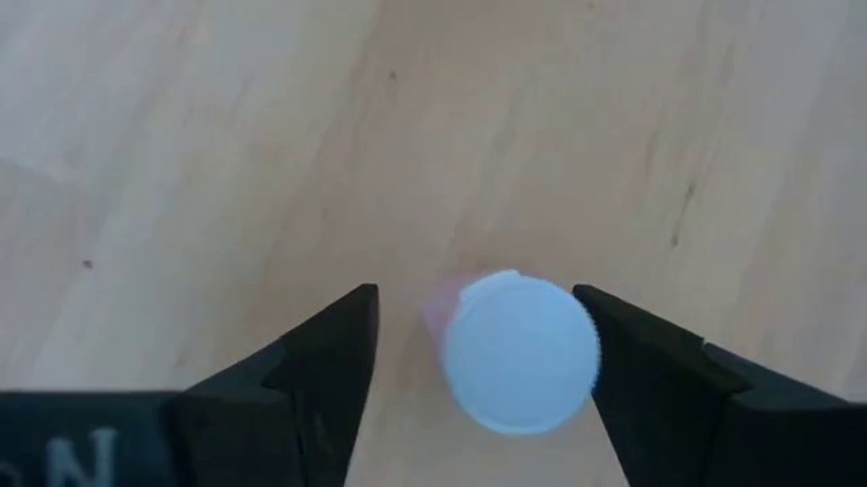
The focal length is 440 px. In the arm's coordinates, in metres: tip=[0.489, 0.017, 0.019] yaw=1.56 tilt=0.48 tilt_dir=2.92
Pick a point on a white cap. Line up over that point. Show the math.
White cap: pixel (522, 355)
Where the gripper would land: (477, 313)
Error right in the image ≈ -0.001 m
Error up in the image ≈ -0.005 m
Image right, in the arm's axes = (cos(yaw), sin(yaw)) = (cos(1.56), sin(1.56)) = (0.011, 1.000)
Image up, in the arm's axes = (-sin(yaw), cos(yaw)) = (-1.000, 0.011)
Move = error right · image right + error up · image up = -0.001 · (0.011, 1.000) + (-0.005) · (-1.000, 0.011) = (0.005, -0.001) m
Goal = tip + move = (0.489, 0.017) + (0.005, -0.001) = (0.494, 0.016) m
Distance to move = √(0.005² + (-0.001)²) = 0.005 m
Lined up before moving (within 0.02 m)? 0.005 < 0.02, so yes
